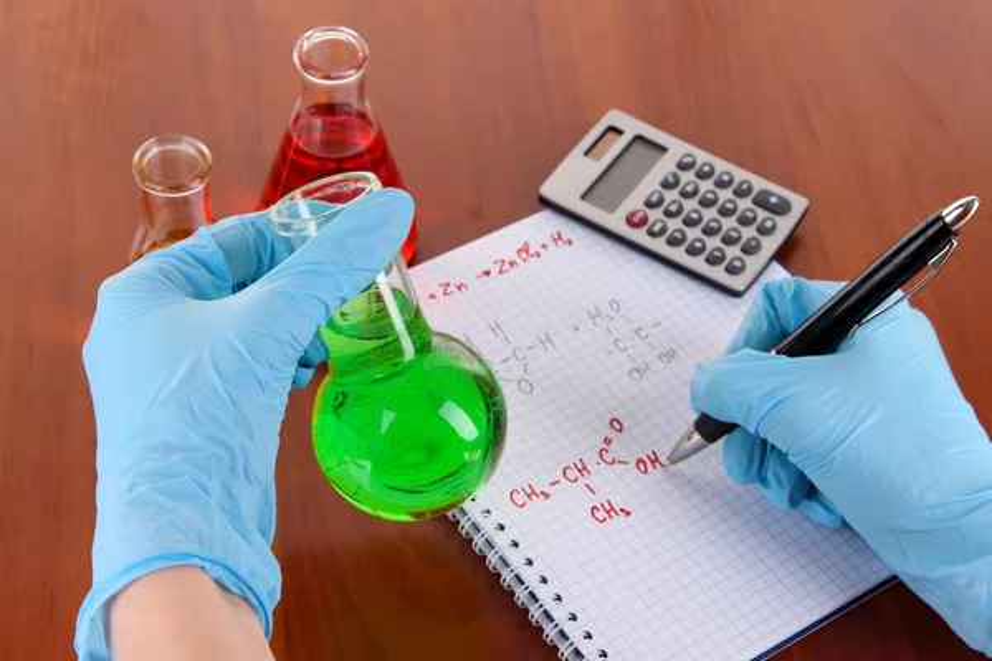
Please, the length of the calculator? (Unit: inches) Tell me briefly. It measures roughly 3.7 inches.
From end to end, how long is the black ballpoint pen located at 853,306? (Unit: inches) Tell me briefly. Around 5.6 inches long.
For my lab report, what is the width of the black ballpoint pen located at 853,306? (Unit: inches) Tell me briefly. The black ballpoint pen located at 853,306: about 0.5 inches.
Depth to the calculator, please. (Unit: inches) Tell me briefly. The depth is 28.8 inches.
